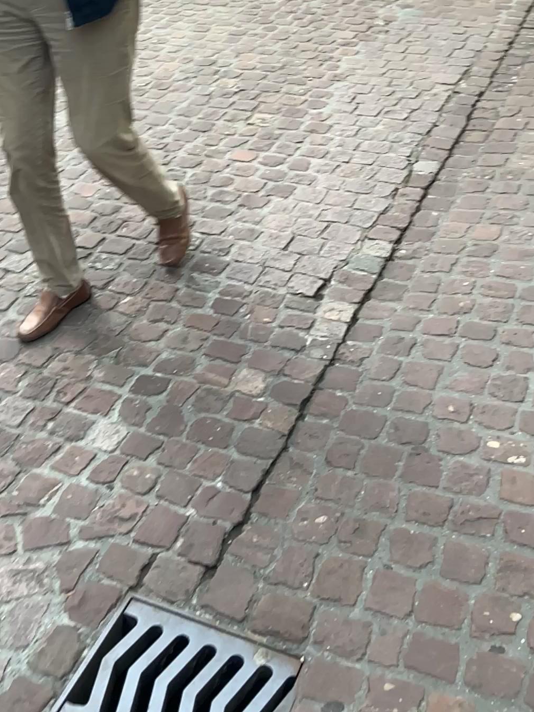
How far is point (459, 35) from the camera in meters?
4.11

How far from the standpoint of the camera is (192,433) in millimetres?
2030

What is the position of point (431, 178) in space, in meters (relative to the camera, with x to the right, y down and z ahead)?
(0.58, -0.63, 2.99)

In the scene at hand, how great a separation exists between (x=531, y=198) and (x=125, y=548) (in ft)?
5.92

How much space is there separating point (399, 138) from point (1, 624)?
92.4 inches

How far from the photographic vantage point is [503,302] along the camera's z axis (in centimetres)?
234

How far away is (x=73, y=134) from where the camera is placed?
2.16 m

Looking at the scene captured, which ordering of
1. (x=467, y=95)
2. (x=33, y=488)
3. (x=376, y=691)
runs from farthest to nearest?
1. (x=467, y=95)
2. (x=33, y=488)
3. (x=376, y=691)

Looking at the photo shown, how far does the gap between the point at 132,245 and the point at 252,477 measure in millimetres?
1056

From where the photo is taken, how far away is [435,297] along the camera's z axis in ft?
7.87

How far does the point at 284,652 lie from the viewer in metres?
1.58

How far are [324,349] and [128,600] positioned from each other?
0.87 m

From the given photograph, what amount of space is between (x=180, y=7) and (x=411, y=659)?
13.5 ft

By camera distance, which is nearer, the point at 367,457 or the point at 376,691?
the point at 376,691

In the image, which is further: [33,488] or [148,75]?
[148,75]

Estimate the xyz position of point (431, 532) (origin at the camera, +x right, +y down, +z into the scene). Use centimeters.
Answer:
(33, 35, 175)

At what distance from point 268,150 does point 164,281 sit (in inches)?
37.2

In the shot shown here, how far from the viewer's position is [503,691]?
57.6 inches

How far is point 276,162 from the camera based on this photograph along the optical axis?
312 centimetres

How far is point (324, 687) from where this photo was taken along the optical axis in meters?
1.52

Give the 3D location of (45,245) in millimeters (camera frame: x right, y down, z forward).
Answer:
(-620, -307, 2327)

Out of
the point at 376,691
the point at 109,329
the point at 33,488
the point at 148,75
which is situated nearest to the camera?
the point at 376,691
